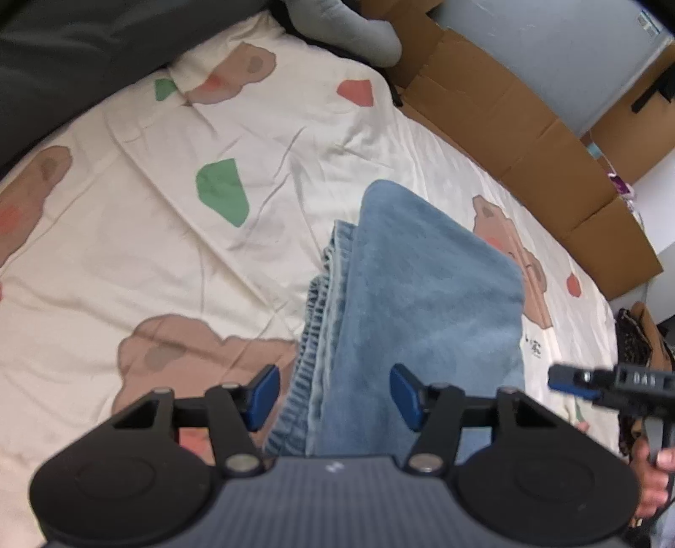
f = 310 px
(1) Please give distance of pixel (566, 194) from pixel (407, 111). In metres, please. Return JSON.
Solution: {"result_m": 0.388}
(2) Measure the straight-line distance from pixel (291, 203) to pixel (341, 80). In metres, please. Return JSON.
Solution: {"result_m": 0.243}
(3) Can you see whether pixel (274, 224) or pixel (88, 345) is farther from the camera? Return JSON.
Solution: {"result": "pixel (274, 224)"}
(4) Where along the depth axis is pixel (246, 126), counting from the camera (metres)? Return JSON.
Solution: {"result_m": 0.306}
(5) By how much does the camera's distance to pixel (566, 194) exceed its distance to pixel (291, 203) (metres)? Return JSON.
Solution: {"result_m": 0.224}
